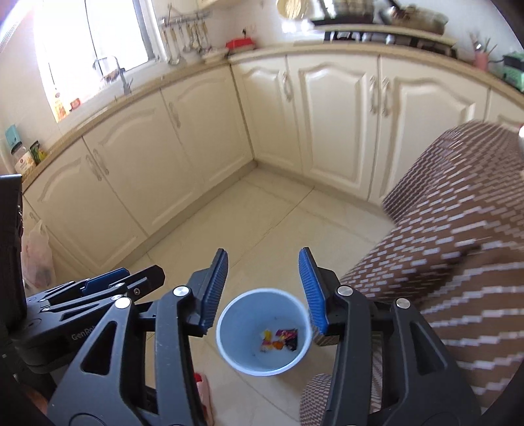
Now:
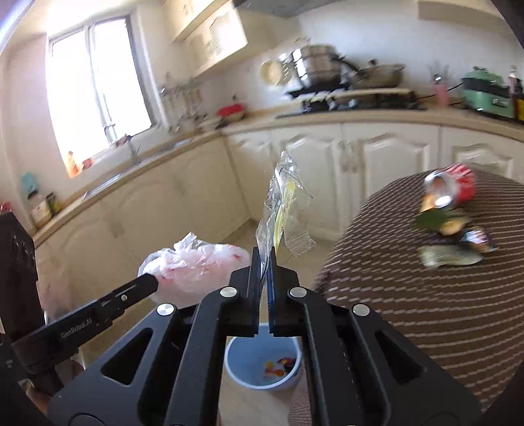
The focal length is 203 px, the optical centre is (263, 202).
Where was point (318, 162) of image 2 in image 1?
[343, 97]
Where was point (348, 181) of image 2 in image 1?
[377, 125]
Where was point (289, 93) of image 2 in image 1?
[311, 22]
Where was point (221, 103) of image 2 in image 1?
[229, 37]
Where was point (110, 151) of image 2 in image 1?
[101, 88]
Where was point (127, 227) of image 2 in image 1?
[112, 167]
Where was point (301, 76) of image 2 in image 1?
[327, 7]
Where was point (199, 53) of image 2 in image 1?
out of view
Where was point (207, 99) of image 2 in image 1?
[213, 32]
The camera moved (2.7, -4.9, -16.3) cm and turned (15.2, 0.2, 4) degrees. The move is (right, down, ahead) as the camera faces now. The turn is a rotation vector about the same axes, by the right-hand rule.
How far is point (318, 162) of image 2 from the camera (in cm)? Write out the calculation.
Match in image 1: (343, 97)
Lens distortion: too large to triangulate
Depth ~ 91.8 cm
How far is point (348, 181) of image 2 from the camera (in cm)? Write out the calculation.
Match in image 1: (377, 125)
Lens distortion: too large to triangulate
Depth ~ 85.8 cm
